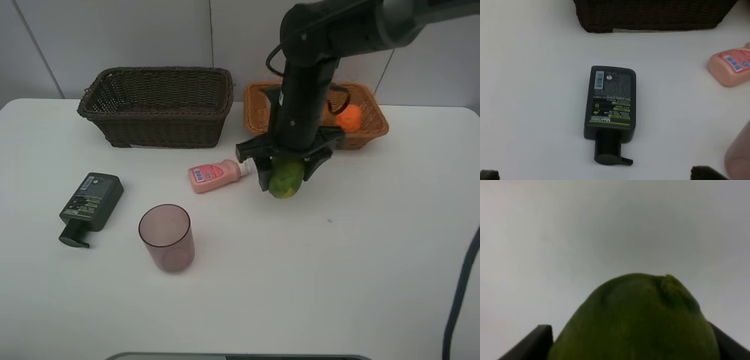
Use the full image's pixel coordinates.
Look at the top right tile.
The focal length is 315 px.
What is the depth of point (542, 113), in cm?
43.2
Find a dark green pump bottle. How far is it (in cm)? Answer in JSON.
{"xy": [610, 110], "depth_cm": 39.8}
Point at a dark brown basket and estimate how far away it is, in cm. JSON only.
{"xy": [651, 5], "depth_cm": 47.2}
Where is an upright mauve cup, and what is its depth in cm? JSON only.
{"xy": [739, 154], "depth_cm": 35.8}
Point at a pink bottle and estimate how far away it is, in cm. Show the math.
Position in the image: (731, 67)
Opposite edges: (727, 50), (733, 86)
Size in pixels = sqrt((733 - 727)^2 + (86 - 50)^2) = 36 px
True size: about 5.5 cm
Depth = focal length * true size / size in pixels = 315 * 5.5 / 36 = 48.1 cm
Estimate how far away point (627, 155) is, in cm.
40.1
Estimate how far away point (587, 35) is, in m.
0.523
